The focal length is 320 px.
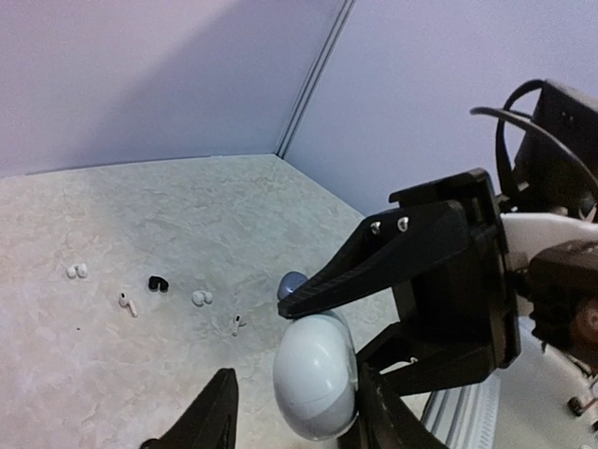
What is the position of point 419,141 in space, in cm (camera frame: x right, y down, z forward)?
(33.7, -21.6, 81.4)

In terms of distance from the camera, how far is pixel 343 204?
0.885 metres

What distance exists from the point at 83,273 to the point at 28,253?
3.61 inches

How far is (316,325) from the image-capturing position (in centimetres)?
10.4

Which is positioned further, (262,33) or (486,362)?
(262,33)

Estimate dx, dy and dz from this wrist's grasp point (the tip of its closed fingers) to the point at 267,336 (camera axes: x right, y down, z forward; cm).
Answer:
(-3.8, 9.8, 30.3)

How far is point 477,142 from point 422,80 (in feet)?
0.743

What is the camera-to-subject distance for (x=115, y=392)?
0.246 m

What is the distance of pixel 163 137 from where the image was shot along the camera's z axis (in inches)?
26.24

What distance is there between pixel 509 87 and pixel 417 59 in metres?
0.269

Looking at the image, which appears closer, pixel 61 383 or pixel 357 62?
pixel 61 383

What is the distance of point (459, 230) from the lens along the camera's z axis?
4.45 inches

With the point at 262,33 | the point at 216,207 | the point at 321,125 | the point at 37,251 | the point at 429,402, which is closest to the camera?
the point at 37,251

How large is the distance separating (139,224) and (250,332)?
9.78 inches

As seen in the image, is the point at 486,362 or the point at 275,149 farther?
the point at 275,149

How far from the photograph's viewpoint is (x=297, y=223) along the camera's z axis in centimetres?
68.5

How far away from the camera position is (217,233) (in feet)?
1.772

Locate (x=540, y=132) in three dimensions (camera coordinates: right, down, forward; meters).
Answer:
(0.133, -0.048, 0.133)

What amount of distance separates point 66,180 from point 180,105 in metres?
0.303

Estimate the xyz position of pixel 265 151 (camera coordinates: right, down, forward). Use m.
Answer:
(-0.099, -0.224, 1.012)

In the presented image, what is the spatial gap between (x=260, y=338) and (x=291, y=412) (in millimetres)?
317

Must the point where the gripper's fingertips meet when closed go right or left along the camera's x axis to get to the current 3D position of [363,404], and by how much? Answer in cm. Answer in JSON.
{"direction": "right", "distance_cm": 2.0}

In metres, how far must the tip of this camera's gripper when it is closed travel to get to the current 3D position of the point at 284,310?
0.031

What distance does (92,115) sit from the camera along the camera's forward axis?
19.61 inches

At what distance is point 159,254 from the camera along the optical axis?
434 millimetres

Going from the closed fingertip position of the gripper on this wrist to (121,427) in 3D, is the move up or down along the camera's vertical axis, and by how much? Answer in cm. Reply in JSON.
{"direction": "down", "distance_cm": 13.7}

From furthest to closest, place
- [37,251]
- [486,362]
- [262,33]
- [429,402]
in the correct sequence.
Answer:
[262,33], [429,402], [37,251], [486,362]
